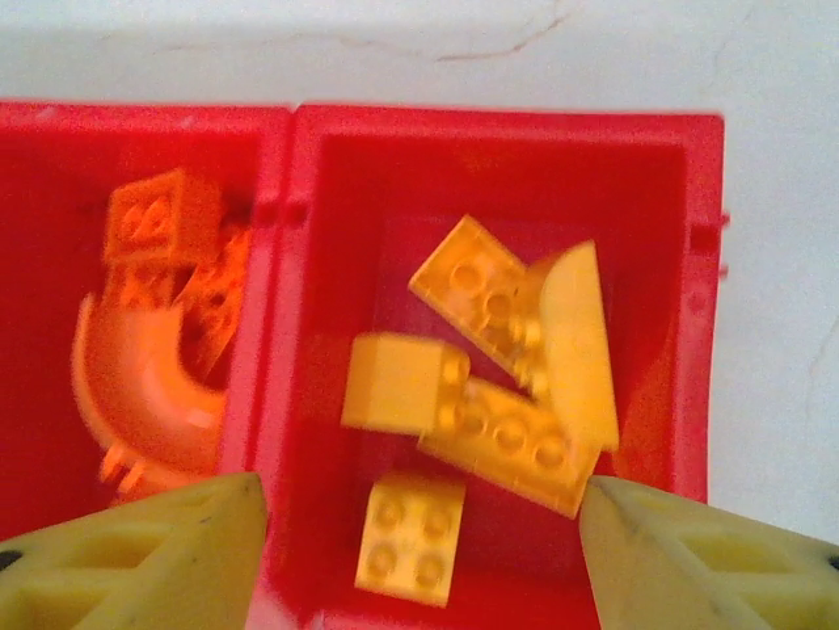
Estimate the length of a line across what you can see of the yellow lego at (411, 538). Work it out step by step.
True size: about 3.1 cm
Edge pixels: (363, 530), (455, 546)
Size in the image = sqrt((455 - 363)^2 + (546 - 530)^2) = 93 px
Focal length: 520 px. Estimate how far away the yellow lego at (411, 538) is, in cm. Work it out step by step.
Distance from the camera = focal length * true size / size in the image = 520 * 3.1 / 93 = 17.3 cm
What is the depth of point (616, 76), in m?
0.219
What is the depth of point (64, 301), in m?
0.210
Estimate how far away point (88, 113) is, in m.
0.166
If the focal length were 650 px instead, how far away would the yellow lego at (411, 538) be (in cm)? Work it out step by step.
Distance from the camera = focal length * true size / size in the image = 650 * 3.1 / 93 = 21.7 cm
